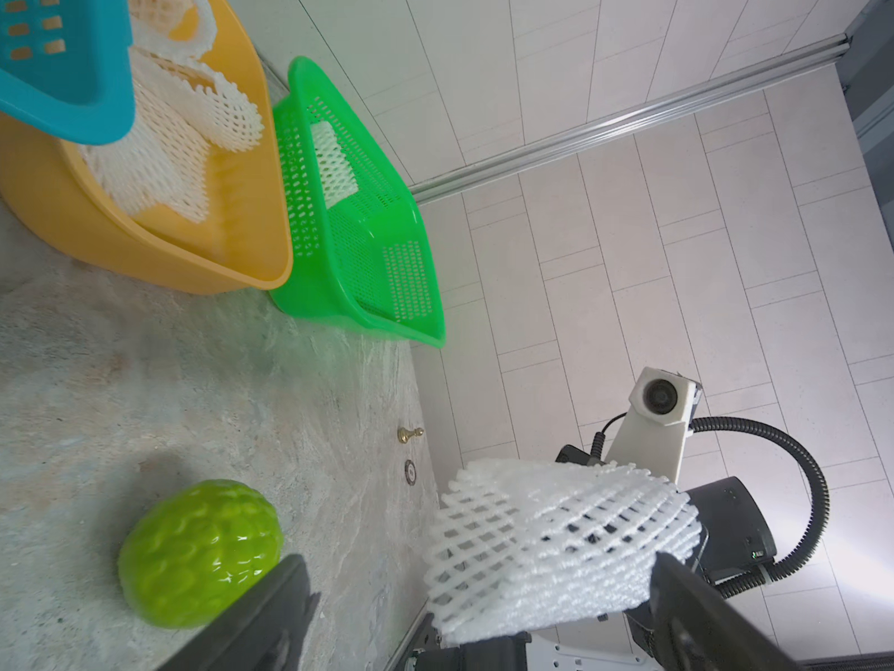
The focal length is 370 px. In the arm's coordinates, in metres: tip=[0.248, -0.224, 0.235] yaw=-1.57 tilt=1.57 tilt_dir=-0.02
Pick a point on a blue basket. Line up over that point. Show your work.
Blue basket: at (45, 54)
Spot straight below the gripper: left of the picture
Offset right in the picture ≈ -0.169 m (as if seen from straight overhead; perspective puts the point's pixel right of the landing spot)
Offset up in the picture ≈ 0.129 m
Picture right, in the arm's axes = (cos(yaw), sin(yaw)) = (cos(-1.57), sin(-1.57)) = (0.001, -1.000)
Picture up, in the arm's axes = (-sin(yaw), cos(yaw)) = (1.000, 0.001)
Move = offset right × picture right + offset up × picture up = -0.169 × (0.001, -1.000) + 0.129 × (1.000, 0.001) = (0.129, 0.169) m
Target = tip + move = (0.248, -0.224) + (0.129, 0.169) = (0.377, -0.055) m
Distance to move = √(0.129² + 0.169²) = 0.213 m
Lined up already (within 0.02 m)? 0.213 ≥ 0.02, so no
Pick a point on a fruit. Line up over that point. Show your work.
Fruit: at (201, 548)
Spot straight below the gripper: left of the picture
Offset right in the picture ≈ 0.037 m
Offset up in the picture ≈ 0.068 m
Picture right, in the arm's axes = (cos(yaw), sin(yaw)) = (cos(-1.57), sin(-1.57)) = (0.001, -1.000)
Picture up, in the arm's axes = (-sin(yaw), cos(yaw)) = (1.000, 0.001)
Move = offset right × picture right + offset up × picture up = 0.037 × (0.001, -1.000) + 0.068 × (1.000, 0.001) = (0.068, -0.037) m
Target = tip + move = (0.248, -0.224) + (0.068, -0.037) = (0.316, -0.261) m
Distance to move = √(0.068² + (-0.037)²) = 0.077 m
Lined up already (within 0.02 m)? 0.077 ≥ 0.02, so no
